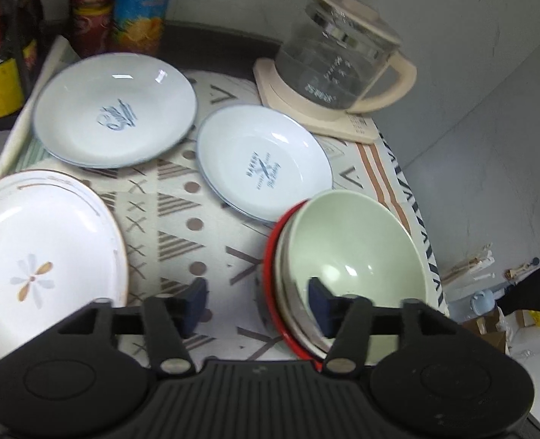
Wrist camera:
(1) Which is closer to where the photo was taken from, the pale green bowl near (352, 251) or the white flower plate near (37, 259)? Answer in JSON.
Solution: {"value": "white flower plate"}
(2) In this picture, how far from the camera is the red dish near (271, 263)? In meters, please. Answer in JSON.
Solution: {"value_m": 0.204}
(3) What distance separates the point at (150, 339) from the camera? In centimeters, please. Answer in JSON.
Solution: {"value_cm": 6.9}
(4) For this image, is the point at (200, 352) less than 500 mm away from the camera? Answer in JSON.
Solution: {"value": true}
